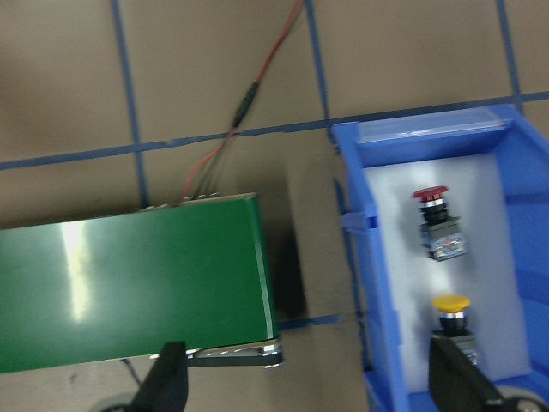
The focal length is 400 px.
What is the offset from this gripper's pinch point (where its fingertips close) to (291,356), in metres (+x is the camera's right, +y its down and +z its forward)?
(0.003, 0.127, 0.324)

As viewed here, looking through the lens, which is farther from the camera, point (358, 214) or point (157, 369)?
point (358, 214)

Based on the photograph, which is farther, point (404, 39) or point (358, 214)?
point (404, 39)

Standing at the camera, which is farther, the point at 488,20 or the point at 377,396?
the point at 488,20

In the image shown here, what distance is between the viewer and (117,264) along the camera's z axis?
0.413 metres

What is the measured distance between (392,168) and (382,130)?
0.054 m

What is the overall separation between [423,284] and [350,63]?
280mm

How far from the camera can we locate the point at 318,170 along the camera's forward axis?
0.488 m

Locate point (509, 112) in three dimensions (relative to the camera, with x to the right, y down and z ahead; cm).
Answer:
(25.0, -9.9, 43.0)

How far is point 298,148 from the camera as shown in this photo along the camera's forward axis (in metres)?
0.488

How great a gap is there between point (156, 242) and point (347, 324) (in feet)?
0.812

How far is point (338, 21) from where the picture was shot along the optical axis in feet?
1.608

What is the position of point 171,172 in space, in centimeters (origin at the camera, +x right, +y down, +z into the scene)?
(-13.2, -3.8, 48.6)

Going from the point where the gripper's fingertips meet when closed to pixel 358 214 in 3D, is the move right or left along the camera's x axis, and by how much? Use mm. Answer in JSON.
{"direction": "right", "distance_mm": 63}

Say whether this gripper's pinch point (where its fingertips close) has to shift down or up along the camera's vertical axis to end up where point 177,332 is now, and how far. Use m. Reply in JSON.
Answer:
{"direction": "down", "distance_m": 0.074}

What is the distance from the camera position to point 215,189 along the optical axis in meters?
0.486

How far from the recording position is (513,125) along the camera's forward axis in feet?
1.384

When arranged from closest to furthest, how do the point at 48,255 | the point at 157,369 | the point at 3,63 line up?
1. the point at 157,369
2. the point at 48,255
3. the point at 3,63

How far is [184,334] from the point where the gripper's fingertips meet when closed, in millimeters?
284

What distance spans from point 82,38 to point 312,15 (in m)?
0.285

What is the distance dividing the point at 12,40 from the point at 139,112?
0.181 meters

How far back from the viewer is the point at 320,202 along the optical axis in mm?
487

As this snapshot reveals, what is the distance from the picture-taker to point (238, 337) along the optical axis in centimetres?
41.1

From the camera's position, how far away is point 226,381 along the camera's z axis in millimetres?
483

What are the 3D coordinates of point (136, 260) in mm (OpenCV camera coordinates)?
(-149, 60, 413)

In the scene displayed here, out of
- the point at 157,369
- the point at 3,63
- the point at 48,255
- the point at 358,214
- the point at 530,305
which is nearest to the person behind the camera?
the point at 157,369

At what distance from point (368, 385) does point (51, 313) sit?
0.357 m
